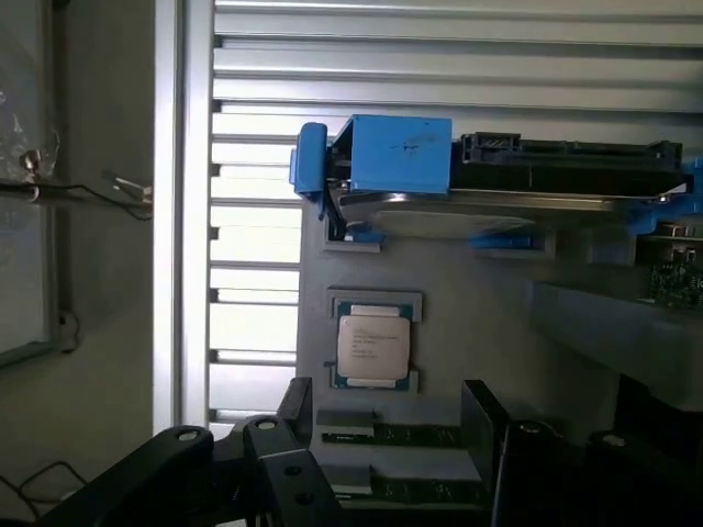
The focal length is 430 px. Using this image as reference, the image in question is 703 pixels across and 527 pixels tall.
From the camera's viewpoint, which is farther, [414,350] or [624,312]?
[414,350]

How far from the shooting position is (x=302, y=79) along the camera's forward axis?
0.27m

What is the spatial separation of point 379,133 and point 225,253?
0.618 feet

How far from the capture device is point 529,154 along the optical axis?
4.58 inches

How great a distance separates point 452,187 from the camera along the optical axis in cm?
11.7

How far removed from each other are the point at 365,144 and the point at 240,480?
0.283ft

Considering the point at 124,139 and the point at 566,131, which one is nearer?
the point at 566,131

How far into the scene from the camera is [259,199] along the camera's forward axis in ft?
0.90

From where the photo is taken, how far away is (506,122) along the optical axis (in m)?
0.27

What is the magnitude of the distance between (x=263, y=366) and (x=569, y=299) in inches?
7.28

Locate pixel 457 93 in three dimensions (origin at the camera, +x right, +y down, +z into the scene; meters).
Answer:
(0.067, -0.109, 0.268)

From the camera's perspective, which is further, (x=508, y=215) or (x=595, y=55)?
(x=595, y=55)

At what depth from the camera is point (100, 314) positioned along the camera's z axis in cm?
110.8

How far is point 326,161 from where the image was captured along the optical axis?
113 mm

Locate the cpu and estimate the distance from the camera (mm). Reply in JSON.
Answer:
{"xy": [374, 346], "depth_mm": 255}

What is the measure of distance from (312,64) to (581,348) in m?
0.22

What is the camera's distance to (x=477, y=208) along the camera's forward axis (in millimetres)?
131

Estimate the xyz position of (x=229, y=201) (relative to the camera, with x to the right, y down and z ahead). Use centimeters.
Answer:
(-7.7, -4.3, 27.6)
